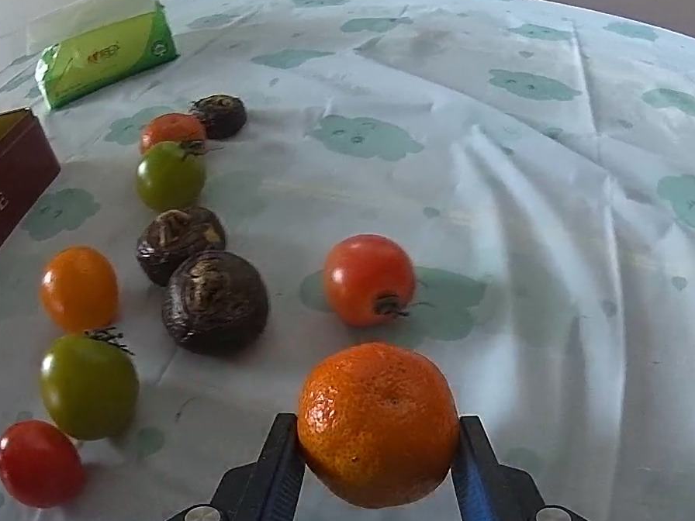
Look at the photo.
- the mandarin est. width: 0.037 m
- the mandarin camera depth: 0.100 m
